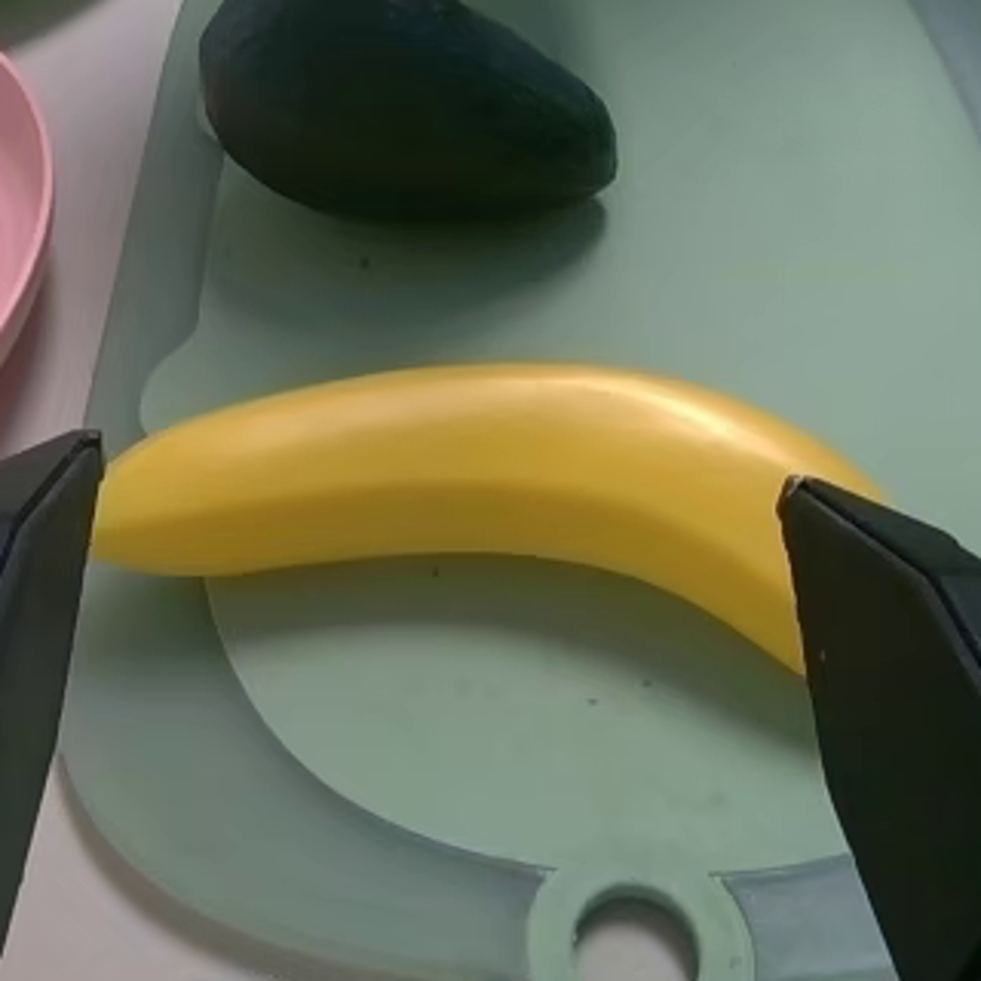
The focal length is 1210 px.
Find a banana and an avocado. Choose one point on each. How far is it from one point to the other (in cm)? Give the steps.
Banana: pixel (642, 476), depth ≈ 19.1 cm
Avocado: pixel (363, 93), depth ≈ 24.3 cm
Difference across the image ≈ 8.7 cm
Depth difference = 24.3 − 19.1 = 5.2 cm
Straight-line distance = √(difference across the image² + depth difference²) = √(8.7² + 5.2²) = 10.1 cm
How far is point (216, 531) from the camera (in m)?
0.203
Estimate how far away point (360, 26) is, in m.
0.242
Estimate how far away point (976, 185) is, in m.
0.255
